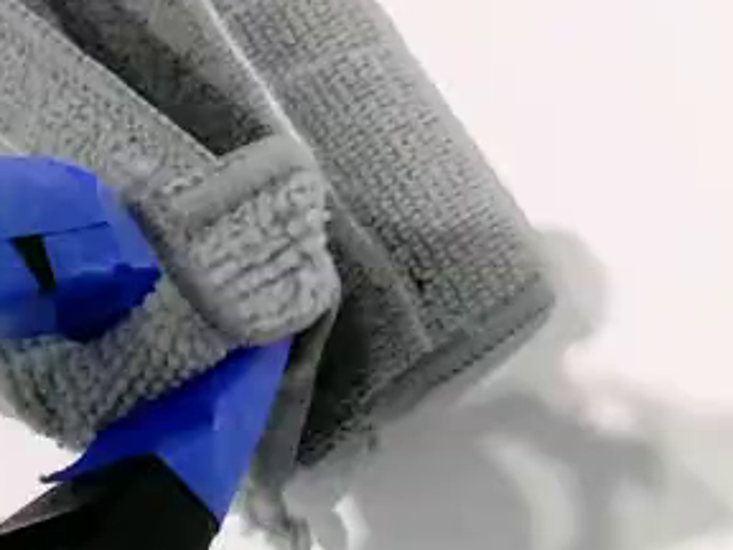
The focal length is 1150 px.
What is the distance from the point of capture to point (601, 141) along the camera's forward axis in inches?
6.98

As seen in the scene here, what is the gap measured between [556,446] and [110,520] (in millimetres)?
101

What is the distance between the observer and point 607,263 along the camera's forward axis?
0.587ft

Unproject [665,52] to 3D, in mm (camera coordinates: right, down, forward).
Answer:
(45, -34, 171)

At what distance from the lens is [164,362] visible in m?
0.126

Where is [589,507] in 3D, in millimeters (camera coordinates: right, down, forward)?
(35, 36, 185)

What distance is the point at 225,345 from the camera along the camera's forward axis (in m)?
0.130

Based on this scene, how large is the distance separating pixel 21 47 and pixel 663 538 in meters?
0.119

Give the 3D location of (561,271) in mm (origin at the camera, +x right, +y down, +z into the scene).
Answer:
(31, -1, 181)

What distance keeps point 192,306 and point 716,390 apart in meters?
0.087

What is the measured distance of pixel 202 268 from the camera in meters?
0.128

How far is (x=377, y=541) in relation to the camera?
200 mm

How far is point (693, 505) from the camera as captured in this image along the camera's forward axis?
17.8 centimetres

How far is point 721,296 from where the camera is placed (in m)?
0.174

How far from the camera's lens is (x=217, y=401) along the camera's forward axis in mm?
120
